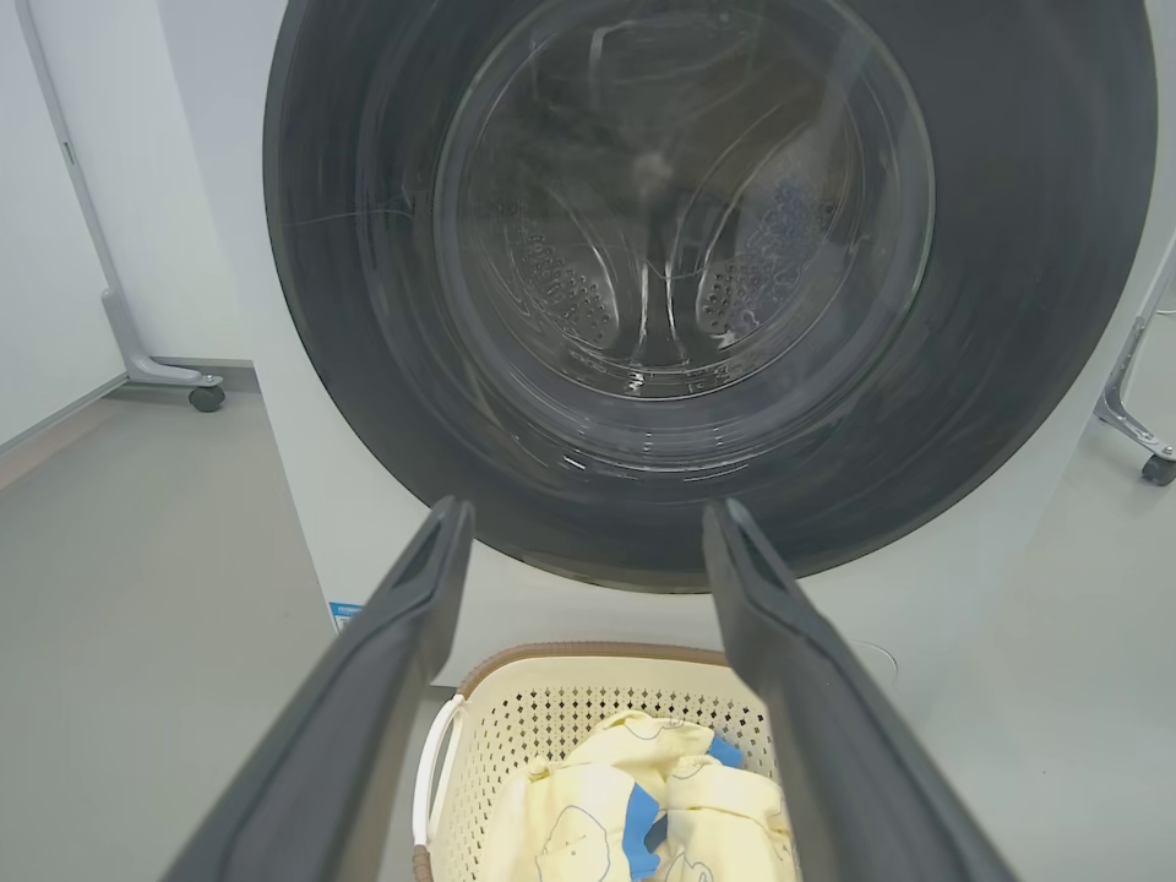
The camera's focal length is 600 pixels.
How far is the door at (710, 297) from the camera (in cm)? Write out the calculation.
Physical size ≈ 47.8 cm
Edge pixels: (284, 297), (1120, 297)
Apparent size = 1120 − 284 = 836 px
Depth = focal length × physical size ÷ apparent size = 600 × 47.8 ÷ 836 = 34.3 cm
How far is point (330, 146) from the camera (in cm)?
33.4
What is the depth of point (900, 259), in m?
0.368
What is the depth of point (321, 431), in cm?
45.3
